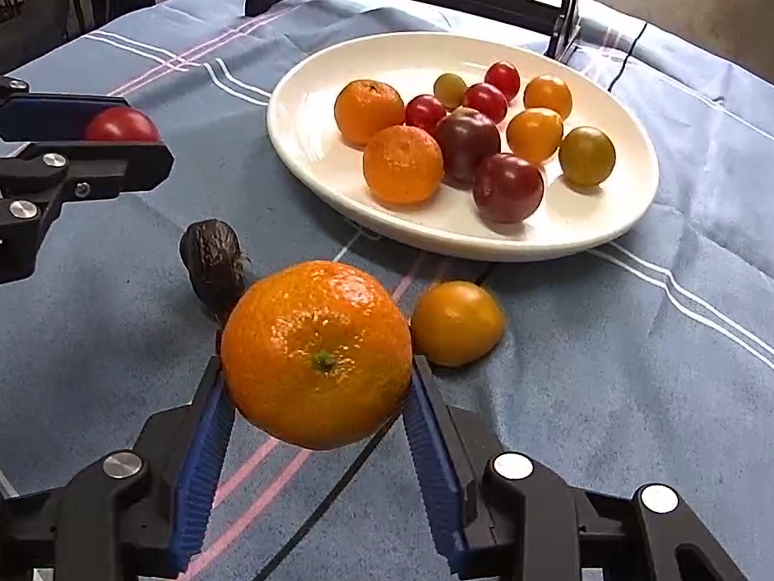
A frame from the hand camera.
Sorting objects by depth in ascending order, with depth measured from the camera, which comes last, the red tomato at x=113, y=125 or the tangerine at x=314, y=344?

the red tomato

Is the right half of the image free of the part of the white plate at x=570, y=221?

no

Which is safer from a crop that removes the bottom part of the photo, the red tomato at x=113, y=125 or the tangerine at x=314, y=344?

the red tomato

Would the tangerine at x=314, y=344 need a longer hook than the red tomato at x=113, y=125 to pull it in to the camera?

no

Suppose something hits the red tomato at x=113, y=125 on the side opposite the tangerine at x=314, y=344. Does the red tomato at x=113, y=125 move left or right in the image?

right

